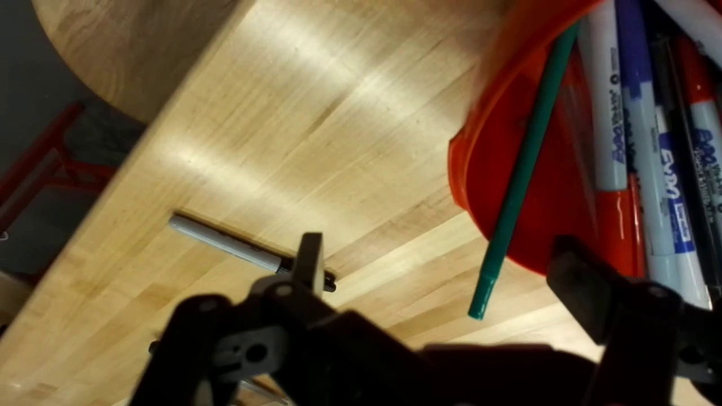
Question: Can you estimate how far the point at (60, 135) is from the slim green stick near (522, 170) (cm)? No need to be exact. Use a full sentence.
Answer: Going straight from the slim green stick near (522, 170) to the point at (60, 135) covers 163 centimeters.

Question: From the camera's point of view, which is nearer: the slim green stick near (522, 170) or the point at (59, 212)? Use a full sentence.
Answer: Between the slim green stick near (522, 170) and the point at (59, 212), the one closer to the camera is the slim green stick near (522, 170).

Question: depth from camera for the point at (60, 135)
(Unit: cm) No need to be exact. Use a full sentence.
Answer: The point at (60, 135) is at a depth of 138 centimeters.

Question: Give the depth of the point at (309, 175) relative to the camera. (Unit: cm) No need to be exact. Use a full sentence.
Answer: The point at (309, 175) sits 26 centimeters from the camera.

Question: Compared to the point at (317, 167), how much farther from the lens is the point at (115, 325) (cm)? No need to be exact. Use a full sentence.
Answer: The point at (115, 325) sits deeper in the scene than the point at (317, 167), by 18 centimeters.

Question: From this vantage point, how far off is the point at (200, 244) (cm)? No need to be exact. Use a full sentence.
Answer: Relative to the camera, the point at (200, 244) sits at a depth of 32 centimeters.

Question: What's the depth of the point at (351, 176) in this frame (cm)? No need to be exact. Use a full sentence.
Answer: Looking through the camera, the point at (351, 176) is about 26 centimeters away.

